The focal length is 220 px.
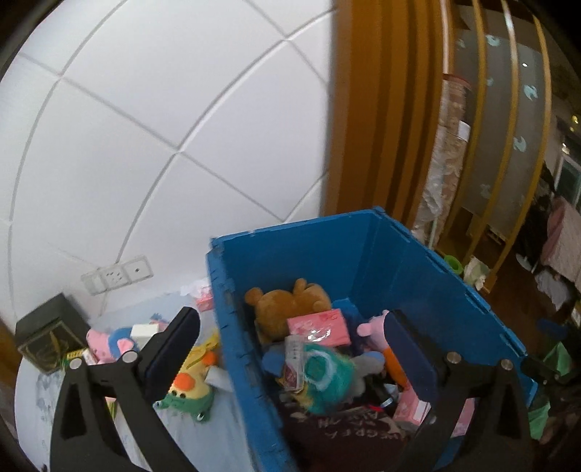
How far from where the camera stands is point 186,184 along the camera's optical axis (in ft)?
1.735

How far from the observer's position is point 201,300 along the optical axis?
1.976 ft

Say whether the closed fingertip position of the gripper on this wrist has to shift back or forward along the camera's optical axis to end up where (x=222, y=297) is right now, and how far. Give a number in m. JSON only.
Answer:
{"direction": "forward", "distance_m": 0.178}

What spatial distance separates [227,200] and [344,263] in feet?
1.218

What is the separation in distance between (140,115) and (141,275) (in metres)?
0.460

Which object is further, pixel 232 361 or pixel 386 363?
pixel 386 363

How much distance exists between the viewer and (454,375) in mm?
53

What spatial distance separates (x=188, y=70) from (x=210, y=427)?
820mm

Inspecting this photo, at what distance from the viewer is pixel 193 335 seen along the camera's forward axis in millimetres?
100

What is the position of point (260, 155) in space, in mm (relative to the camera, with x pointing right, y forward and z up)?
(-81, 590, 255)

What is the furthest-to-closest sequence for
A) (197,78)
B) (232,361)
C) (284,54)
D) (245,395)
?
(284,54) > (197,78) > (232,361) > (245,395)

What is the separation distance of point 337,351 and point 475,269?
1267 mm

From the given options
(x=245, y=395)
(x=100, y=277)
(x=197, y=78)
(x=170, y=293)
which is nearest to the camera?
(x=245, y=395)

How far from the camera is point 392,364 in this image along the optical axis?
0.383m

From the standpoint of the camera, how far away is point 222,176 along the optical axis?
57.1 cm

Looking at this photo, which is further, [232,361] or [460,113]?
[460,113]

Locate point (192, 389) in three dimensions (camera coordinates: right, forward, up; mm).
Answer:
(-207, 370, -305)

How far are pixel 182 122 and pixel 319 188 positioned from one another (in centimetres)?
49.5

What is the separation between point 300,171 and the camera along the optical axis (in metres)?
0.683

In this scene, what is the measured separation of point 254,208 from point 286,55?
47.5 centimetres

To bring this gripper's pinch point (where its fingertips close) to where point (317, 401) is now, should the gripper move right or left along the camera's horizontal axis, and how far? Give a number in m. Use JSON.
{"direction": "right", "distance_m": 0.044}

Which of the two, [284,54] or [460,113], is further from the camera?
[460,113]

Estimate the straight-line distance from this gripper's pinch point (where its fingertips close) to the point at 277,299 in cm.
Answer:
36.9

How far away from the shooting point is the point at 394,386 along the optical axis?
1.104 feet

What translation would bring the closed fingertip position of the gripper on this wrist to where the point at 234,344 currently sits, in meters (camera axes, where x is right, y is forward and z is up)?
(-0.068, 0.121, -0.088)

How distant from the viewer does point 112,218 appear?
0.454 metres

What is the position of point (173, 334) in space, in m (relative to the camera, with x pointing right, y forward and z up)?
(-0.050, 0.082, -0.038)
